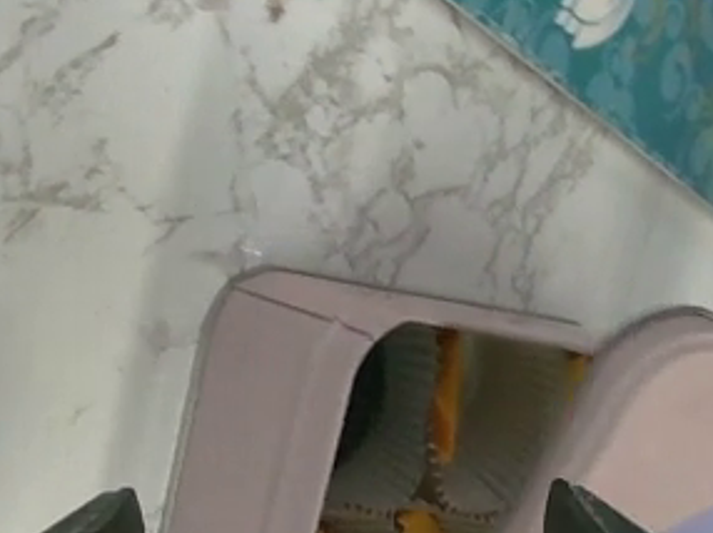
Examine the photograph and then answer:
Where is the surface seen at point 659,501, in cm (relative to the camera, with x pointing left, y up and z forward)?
(-6.2, -4.8, 19.5)

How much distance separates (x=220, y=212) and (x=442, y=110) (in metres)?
0.085

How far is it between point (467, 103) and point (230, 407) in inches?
4.94

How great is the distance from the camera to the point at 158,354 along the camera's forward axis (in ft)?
0.833

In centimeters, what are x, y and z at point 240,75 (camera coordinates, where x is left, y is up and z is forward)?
(3.0, 4.8, 25.6)

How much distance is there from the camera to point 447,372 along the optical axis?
0.952 ft

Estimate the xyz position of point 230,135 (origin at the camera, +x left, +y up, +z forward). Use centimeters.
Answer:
(3.2, 3.3, 25.7)

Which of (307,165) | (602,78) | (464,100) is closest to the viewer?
(307,165)

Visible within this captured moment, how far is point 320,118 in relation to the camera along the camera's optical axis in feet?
0.904

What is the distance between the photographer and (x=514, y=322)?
0.275 m

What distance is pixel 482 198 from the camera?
326 mm

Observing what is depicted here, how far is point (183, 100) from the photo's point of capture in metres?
0.246

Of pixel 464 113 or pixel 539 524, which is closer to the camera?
pixel 539 524

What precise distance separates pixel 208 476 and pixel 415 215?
4.14 inches

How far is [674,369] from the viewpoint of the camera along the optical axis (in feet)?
0.618

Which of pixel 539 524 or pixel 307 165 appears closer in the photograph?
pixel 539 524

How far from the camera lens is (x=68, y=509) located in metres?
0.244

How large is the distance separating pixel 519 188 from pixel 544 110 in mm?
27

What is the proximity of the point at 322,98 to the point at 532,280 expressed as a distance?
0.382 ft

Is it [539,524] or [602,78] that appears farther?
[602,78]

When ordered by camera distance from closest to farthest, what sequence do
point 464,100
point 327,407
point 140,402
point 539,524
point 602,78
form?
1. point 539,524
2. point 327,407
3. point 140,402
4. point 464,100
5. point 602,78

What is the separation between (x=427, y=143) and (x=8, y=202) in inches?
5.21

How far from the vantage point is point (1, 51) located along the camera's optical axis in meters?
0.215
